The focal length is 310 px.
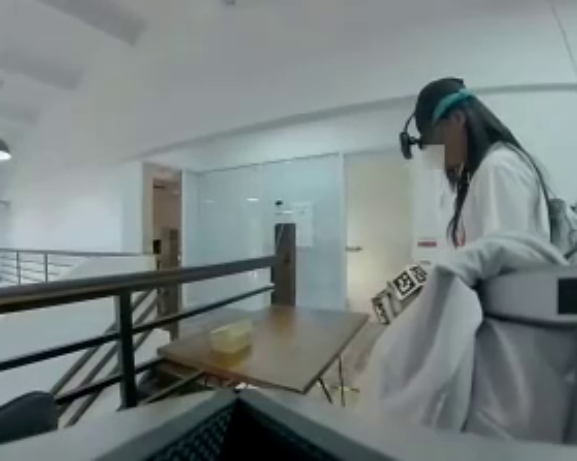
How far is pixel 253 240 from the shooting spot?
4855mm

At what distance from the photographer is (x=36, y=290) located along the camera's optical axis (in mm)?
738

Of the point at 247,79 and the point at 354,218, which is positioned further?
the point at 354,218

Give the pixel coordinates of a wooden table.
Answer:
[265, 344]

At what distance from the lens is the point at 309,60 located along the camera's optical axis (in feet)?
8.610

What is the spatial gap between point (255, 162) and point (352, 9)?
2.778 meters

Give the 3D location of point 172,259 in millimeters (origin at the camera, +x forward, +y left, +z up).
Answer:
(3478, 1352, -346)

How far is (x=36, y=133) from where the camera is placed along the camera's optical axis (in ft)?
14.929

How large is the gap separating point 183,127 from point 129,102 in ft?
3.546

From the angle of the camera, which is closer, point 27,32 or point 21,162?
point 27,32

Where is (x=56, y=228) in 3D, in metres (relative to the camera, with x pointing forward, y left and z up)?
(4.685, 4.147, 0.037)

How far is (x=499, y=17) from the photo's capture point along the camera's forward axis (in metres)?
1.937

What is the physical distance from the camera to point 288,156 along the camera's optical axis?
14.915 feet

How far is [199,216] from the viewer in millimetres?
5302

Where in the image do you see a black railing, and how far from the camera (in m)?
[94,292], 0.937 m

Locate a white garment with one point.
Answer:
(451,340)

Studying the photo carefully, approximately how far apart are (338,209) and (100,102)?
3.747 m

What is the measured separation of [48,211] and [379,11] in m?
5.915

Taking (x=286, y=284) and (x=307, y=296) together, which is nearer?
(x=286, y=284)

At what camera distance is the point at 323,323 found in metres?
1.763
